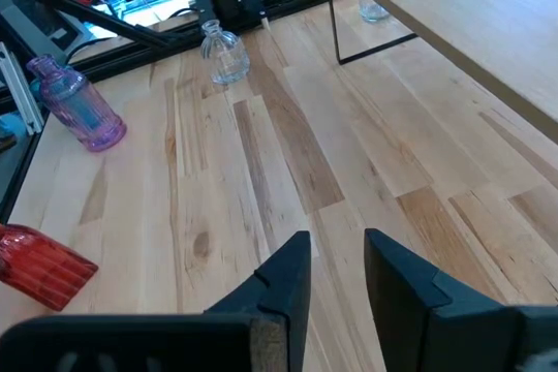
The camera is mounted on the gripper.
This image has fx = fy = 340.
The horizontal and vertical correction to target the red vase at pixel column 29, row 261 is 25.7 centimeters to the left and 11.1 centimeters down.
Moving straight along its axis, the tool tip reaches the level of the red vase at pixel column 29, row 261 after 15.7 centimeters.
